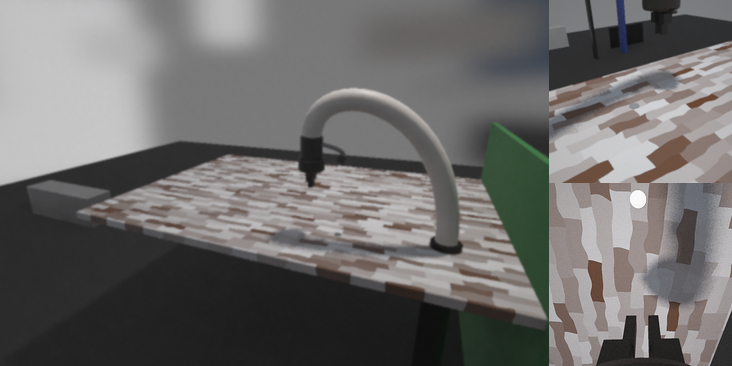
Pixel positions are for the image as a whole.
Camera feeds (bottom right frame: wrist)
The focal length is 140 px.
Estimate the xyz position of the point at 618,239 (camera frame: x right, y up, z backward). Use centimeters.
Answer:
(-3.8, 6.0, -25.0)

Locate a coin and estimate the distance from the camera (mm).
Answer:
[638, 199], 218 mm

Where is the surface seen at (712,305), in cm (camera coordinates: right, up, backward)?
(16.0, -6.8, -30.5)

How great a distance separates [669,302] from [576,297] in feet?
0.645

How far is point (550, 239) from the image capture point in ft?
0.842

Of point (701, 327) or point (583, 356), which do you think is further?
point (583, 356)

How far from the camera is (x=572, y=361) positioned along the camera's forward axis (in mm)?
410

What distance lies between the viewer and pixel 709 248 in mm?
248

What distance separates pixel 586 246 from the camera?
0.259 m

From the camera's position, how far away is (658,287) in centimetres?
29.0

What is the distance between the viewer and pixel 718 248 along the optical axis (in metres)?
0.247

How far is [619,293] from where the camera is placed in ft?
0.988

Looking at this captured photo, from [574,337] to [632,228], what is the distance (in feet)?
1.002

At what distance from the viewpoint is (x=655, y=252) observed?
0.843 feet

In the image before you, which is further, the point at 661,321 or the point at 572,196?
the point at 661,321

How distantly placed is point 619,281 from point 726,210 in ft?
0.740

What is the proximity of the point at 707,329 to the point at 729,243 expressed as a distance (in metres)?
0.215

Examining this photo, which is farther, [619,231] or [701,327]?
[701,327]
